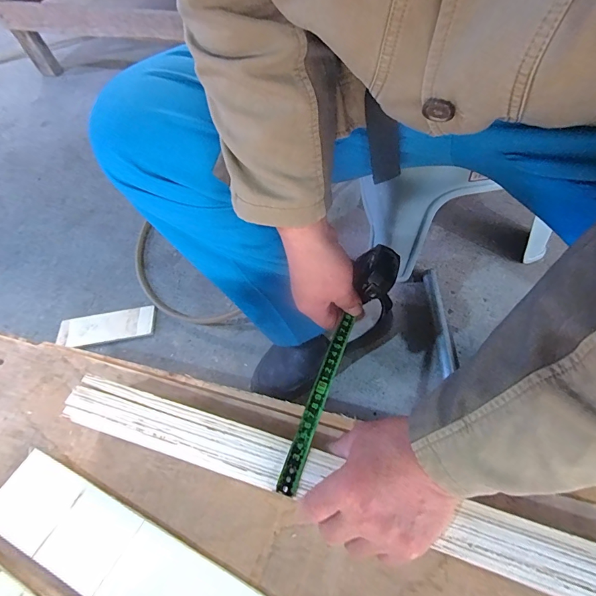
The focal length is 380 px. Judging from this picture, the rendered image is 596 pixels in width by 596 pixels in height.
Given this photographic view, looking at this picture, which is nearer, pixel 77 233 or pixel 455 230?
pixel 455 230

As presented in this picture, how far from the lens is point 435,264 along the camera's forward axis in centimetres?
73.2

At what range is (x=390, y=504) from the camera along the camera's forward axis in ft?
1.016

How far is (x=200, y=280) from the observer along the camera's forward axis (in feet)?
2.668

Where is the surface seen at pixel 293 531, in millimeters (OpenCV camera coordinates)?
(0, 235, 412)

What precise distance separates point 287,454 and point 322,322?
13.6 centimetres

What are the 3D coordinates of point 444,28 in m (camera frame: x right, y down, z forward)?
(0.078, -0.144, 0.179)

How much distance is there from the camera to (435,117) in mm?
231

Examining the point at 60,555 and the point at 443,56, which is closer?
the point at 443,56

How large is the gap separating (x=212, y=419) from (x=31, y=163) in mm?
1051

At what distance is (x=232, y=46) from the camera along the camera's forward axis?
27.6cm

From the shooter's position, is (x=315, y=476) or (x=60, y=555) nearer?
(x=315, y=476)

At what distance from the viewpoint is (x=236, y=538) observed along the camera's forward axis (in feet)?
1.385

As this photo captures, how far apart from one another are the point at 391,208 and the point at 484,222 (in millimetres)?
310

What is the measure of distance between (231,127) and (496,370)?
29.3cm

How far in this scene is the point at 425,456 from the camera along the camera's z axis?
11.89 inches

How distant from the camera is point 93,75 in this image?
4.119 ft

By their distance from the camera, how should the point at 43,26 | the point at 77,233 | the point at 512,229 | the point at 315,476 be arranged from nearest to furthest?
the point at 315,476 → the point at 512,229 → the point at 77,233 → the point at 43,26

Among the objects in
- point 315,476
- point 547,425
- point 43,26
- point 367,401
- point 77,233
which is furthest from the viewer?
point 43,26

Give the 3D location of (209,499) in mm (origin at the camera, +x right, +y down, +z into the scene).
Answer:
(-91, 214, 444)

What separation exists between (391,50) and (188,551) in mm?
482

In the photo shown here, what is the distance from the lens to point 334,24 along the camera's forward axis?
0.196m

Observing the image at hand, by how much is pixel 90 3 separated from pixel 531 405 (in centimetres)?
213.3
